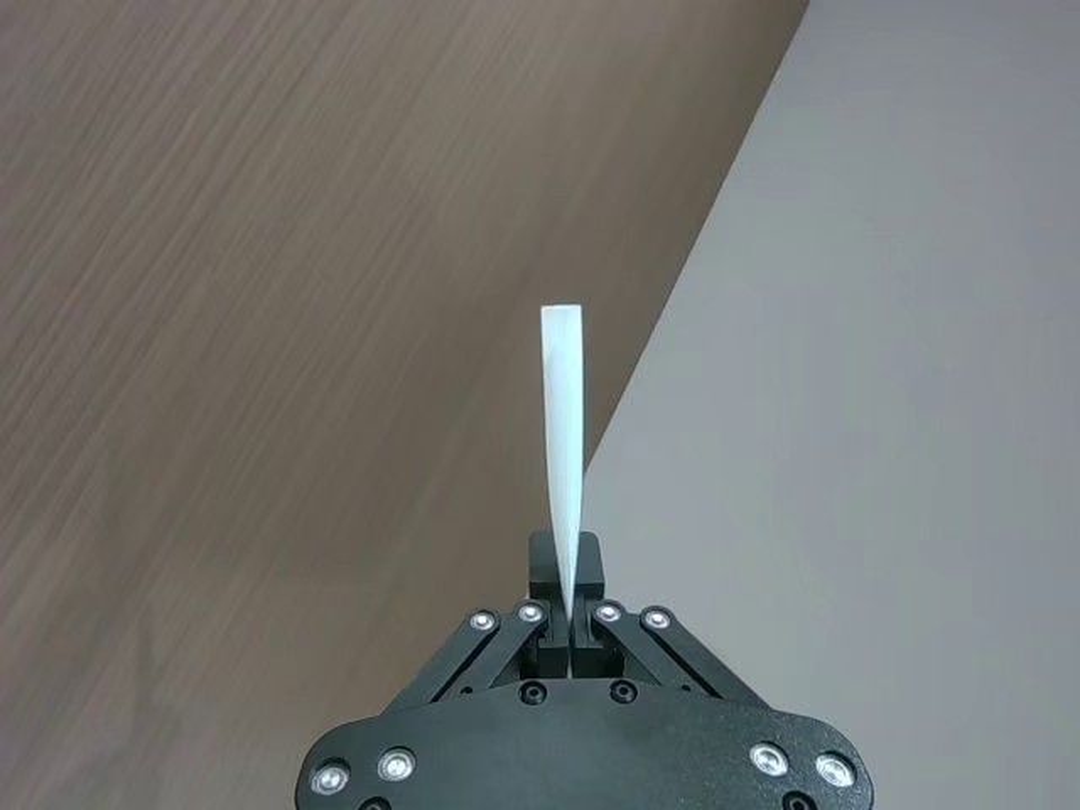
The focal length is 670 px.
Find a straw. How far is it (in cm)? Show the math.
Pixel: (561, 439)
Endpoints: (561, 304), (561, 589)
Span in the image = 589 - 304 = 285 px
Physical span ≈ 6.9 cm
Depth = focal length * physical span / span in the image = 670 * 6.9 / 285 = 16.2 cm
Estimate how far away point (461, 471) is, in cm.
54.2
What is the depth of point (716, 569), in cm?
65.9
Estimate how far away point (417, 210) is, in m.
0.38
